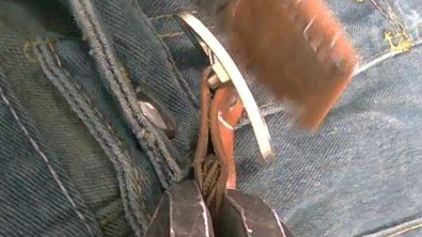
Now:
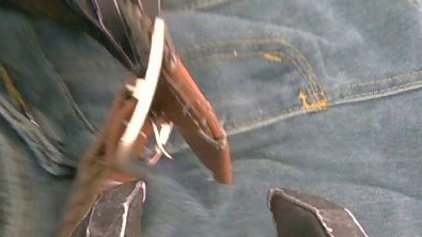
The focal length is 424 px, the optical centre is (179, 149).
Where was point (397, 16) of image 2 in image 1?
out of view
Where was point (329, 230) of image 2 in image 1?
on the gripper
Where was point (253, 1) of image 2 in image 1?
out of view
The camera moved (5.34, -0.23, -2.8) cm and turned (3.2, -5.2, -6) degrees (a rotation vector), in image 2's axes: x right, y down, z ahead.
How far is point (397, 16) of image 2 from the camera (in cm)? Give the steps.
Same point in image 1: out of view, so can't triangulate
Estimated depth ≈ 25.7 cm
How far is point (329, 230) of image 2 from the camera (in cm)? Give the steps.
Same point in image 1: it moves with the camera, so can't triangulate
Estimated depth ≈ 7.4 cm
